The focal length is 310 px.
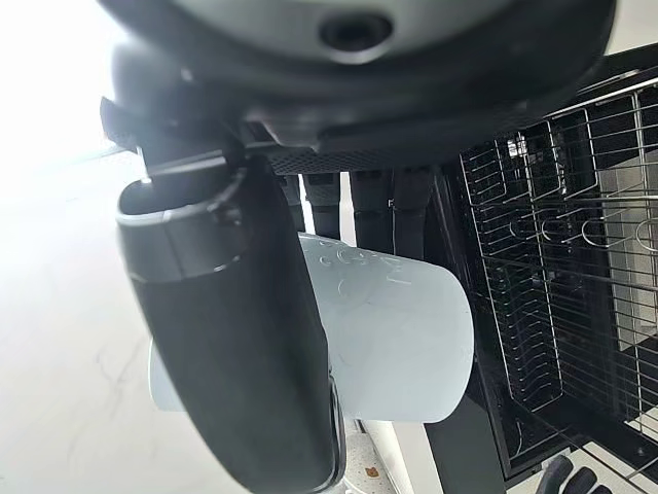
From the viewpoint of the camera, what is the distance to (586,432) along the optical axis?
47.4cm

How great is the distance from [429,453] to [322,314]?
0.396 metres

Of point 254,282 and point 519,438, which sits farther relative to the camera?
point 519,438

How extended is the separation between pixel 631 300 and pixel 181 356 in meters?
0.636

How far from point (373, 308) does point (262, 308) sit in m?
0.054

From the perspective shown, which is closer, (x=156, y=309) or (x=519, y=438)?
(x=156, y=309)

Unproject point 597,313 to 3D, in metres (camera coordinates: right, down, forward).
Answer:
(0.399, 0.084, 0.462)

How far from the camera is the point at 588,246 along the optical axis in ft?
1.458

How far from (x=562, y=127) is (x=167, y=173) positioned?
505mm

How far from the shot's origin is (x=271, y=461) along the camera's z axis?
7.8 centimetres

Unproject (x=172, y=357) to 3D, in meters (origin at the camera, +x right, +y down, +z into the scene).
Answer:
(-0.032, 0.021, 0.064)

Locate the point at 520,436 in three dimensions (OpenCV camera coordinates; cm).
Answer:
(28.8, 27.0, 46.8)

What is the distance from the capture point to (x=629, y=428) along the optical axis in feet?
1.434

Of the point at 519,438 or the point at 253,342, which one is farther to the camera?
the point at 519,438

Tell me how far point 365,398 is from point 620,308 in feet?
1.842

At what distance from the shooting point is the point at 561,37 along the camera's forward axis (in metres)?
0.048

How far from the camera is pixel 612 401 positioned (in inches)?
19.08

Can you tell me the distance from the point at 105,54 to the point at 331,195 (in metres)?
0.101

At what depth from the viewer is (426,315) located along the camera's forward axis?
4.37 inches

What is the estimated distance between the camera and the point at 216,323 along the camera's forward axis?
6.1cm

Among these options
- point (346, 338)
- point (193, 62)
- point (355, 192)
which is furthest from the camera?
point (355, 192)

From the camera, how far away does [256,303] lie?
0.062 metres

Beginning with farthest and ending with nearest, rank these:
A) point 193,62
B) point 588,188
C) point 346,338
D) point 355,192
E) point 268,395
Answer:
point 588,188 > point 355,192 > point 346,338 > point 268,395 > point 193,62
